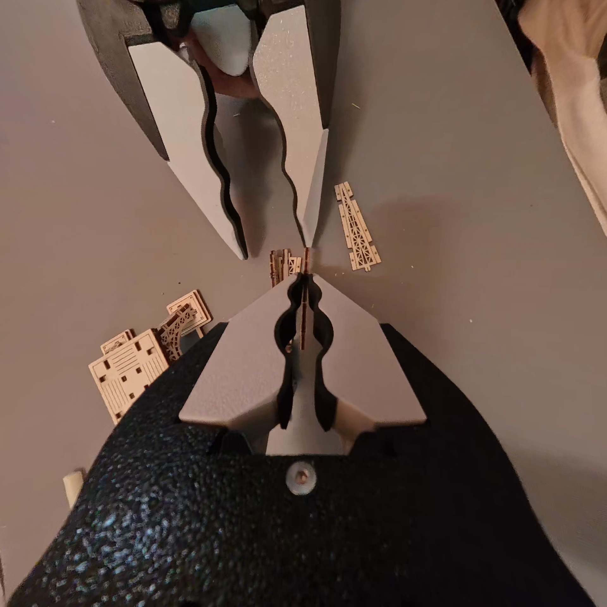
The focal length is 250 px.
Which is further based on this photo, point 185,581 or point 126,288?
point 126,288

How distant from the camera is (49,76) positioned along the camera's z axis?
20.4 cm

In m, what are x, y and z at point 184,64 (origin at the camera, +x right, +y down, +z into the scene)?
(-0.049, -0.098, 0.104)

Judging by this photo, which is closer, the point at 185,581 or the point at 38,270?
the point at 185,581

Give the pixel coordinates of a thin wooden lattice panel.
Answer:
[303,315]

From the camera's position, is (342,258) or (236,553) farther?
(342,258)

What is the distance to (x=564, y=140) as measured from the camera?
0.612ft

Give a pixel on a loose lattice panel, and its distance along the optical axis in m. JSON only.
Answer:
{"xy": [358, 226], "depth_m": 0.169}

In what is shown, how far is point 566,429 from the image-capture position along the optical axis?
0.501 feet

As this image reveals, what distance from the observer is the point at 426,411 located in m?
0.07

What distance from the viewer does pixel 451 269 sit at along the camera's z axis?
16.4 cm

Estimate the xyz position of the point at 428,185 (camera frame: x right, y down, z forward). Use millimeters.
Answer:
(82, -77, 167)

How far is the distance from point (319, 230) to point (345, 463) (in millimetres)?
148

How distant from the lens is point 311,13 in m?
0.10

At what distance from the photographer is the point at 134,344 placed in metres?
0.15

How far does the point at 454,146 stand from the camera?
0.544ft

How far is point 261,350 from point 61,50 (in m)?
0.31

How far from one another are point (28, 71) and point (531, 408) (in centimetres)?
44.4

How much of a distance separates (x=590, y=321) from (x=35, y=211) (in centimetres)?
39.7
